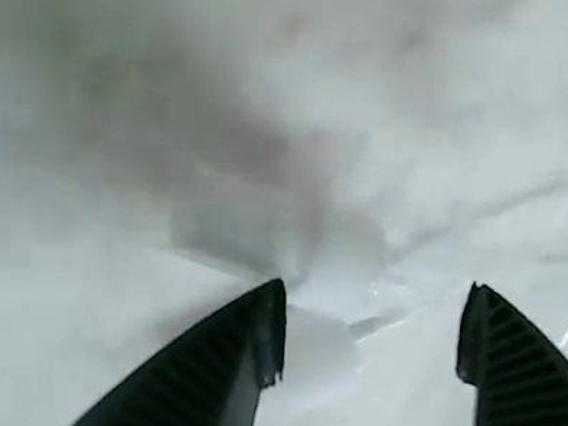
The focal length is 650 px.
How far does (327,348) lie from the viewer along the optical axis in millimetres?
178

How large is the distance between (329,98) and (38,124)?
57 mm

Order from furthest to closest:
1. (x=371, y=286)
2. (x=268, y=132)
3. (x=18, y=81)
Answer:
(x=371, y=286) > (x=268, y=132) > (x=18, y=81)

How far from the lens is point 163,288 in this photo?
0.143 metres

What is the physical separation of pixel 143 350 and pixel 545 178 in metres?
0.121

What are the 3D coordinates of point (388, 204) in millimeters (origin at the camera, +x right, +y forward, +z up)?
(26, 161, 2)

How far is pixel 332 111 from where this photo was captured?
0.139 m

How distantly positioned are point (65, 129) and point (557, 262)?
162 millimetres

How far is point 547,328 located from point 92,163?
176mm

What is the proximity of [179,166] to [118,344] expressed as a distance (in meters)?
0.044

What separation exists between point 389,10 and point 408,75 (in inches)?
0.64

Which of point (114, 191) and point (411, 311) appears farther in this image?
point (411, 311)

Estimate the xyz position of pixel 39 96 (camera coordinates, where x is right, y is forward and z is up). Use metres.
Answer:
(-0.040, 0.111, 0.019)

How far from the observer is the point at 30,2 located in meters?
0.104

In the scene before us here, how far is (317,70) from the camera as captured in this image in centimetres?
13.3

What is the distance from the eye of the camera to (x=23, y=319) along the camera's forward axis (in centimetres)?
13.1

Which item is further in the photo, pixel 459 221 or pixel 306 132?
pixel 459 221

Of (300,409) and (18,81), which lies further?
(300,409)

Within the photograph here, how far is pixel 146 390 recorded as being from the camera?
0.333 ft

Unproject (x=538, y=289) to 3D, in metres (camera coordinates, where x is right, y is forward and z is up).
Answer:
(0.086, 0.214, -0.026)

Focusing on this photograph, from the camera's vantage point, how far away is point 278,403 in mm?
180

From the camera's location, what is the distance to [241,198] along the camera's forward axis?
140 millimetres

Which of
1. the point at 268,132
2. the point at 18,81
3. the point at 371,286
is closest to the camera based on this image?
the point at 18,81
